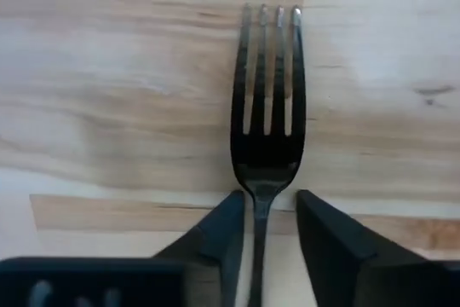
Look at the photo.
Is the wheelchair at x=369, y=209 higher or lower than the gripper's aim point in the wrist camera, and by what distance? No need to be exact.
I can't tell, because I don't see any wheelchair.
